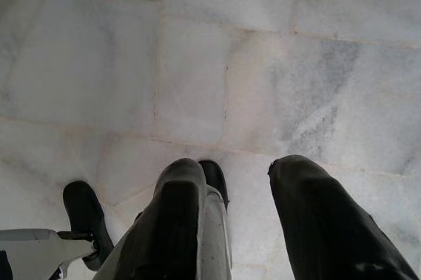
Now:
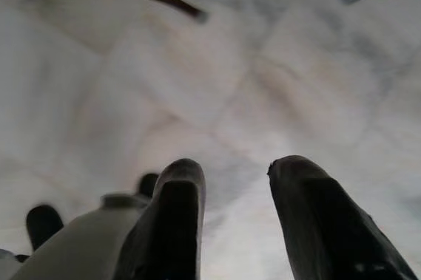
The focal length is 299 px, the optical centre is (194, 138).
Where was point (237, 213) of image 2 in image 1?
[349, 100]
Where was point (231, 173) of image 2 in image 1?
[327, 62]
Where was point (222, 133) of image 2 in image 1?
[303, 27]
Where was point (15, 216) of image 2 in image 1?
[136, 181]
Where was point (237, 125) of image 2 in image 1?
[316, 12]
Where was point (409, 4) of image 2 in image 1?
out of view
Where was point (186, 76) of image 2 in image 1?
out of view
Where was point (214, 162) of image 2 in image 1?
[307, 58]
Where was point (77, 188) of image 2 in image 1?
[183, 134]
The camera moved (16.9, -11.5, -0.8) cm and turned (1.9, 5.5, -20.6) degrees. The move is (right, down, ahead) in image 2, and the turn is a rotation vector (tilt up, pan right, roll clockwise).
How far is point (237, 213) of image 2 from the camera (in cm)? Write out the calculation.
In image 1: (349, 100)
Lens distortion: small
Corrected for the turn = (349, 100) rotated by (-1.9, -5.5, 20.6) degrees = (316, 161)
Shift in x = 316 − 237 = 79 px
Pixels from centre = 316 − 194 = 122 px
Depth = (focal length × move right − pixels from centre × move ahead) ÷ shift = (299 × 16.9 − 122 × (-0.8)) ÷ 79 = (5053.1 − (-97.6)) ÷ 79 = 5150.7 ÷ 79 = 65.2 cm
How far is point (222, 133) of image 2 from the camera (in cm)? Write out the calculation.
In image 1: (303, 27)
Lens distortion: small
Corrected for the turn = (303, 27) rotated by (-1.9, -5.5, 20.6) degrees = (300, 80)
Shift in x = 300 − 222 = 78 px
Pixels from centre = 300 − 194 = 106 px
Depth = (focal length × move right − pixels from centre × move ahead) ÷ shift = (299 × 16.9 − 106 × (-0.8)) ÷ 78 = (5053.1 − (-84.8)) ÷ 78 = 5137.9 ÷ 78 = 65.9 cm
